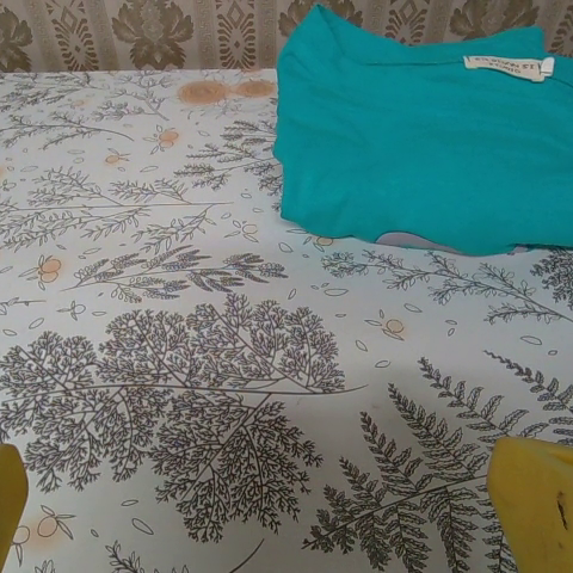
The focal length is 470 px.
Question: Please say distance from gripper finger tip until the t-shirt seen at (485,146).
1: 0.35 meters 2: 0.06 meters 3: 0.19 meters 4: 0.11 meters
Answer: 3

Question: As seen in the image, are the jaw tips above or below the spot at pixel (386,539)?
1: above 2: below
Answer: 1

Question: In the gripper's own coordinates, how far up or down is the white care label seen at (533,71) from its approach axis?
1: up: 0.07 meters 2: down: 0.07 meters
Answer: 1

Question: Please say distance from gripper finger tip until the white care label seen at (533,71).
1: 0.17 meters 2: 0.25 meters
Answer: 2

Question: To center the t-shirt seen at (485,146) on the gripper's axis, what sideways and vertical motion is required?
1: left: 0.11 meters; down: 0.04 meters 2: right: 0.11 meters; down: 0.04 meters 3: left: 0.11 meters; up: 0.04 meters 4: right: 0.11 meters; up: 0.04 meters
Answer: 4

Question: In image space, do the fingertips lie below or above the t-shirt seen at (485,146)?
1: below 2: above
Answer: 1

